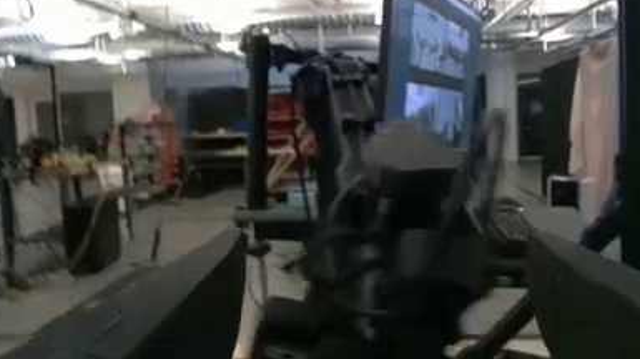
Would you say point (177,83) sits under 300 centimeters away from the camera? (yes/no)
No.
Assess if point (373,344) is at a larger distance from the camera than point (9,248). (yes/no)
No.
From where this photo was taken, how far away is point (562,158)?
Approximately 505 centimeters.
